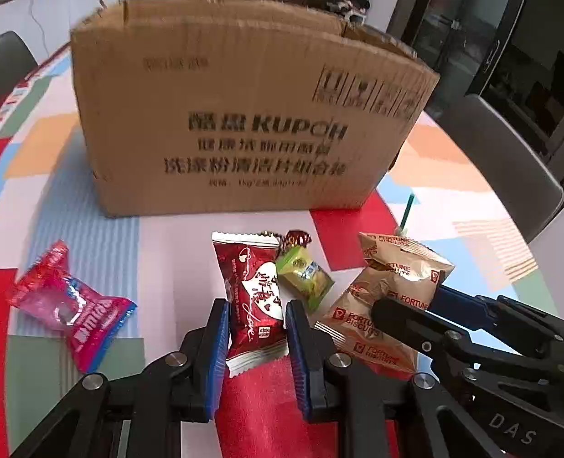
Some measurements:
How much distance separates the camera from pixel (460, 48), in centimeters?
110.3 cm
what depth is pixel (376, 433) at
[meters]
0.048 m
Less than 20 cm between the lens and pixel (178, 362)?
yes
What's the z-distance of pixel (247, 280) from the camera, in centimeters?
11.7 cm
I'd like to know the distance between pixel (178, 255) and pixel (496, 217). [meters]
0.470 m
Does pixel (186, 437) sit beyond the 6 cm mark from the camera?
yes
